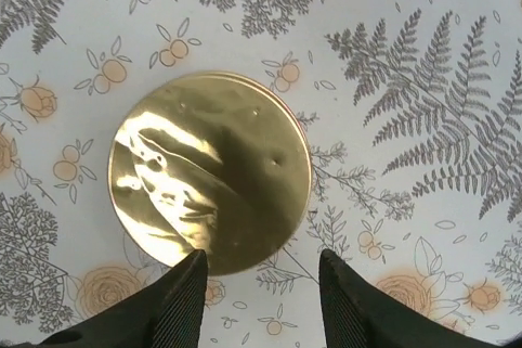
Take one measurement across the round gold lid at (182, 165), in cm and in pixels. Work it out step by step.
Actual size ≈ 8.1 cm
Opposite edges: (111, 149), (308, 193)
Size in the image = √((308 - 111)² + (193 - 149)²) = 202 px
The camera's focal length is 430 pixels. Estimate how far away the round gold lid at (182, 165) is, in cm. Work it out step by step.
Distance = focal length · actual size / size in the image = 430 · 8.1 / 202 = 17.2 cm
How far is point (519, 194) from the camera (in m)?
0.255
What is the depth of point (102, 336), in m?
0.075
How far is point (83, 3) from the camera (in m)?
0.220
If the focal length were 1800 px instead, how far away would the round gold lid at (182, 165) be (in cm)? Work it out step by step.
Distance = focal length · actual size / size in the image = 1800 · 8.1 / 202 = 72.2 cm
